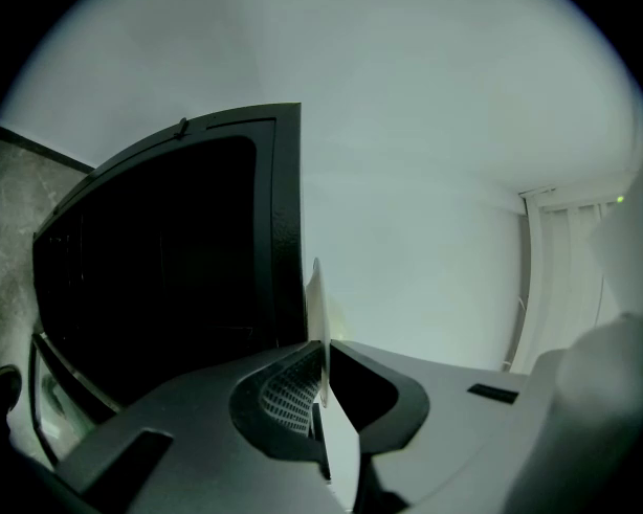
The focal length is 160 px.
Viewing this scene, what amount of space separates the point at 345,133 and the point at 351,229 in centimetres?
34.4

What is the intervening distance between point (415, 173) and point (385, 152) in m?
0.158

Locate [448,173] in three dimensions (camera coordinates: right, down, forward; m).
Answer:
(0.589, -0.395, 0.570)

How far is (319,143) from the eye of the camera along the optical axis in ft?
1.618

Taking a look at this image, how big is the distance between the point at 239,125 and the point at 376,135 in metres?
0.571

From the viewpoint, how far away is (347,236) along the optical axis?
56.0 cm

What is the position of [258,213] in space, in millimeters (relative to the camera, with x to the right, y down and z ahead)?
(-42, -29, 99)

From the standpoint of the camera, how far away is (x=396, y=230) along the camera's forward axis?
1.897 feet

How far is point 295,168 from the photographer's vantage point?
0.331 ft

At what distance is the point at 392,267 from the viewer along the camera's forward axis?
0.582 metres

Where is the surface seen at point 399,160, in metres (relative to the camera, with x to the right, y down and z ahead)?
(0.308, -0.385, 0.538)

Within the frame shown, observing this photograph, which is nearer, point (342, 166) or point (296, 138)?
point (296, 138)

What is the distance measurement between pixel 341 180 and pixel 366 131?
0.199 meters

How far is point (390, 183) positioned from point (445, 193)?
308mm

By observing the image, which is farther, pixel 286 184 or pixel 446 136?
pixel 446 136

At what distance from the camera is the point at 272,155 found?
0.099 metres

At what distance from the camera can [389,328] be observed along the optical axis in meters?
0.591

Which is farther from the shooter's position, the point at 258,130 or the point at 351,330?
the point at 351,330

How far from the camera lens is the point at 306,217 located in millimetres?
542

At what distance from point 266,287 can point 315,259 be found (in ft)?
1.428

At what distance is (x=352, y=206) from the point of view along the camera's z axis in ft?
1.824
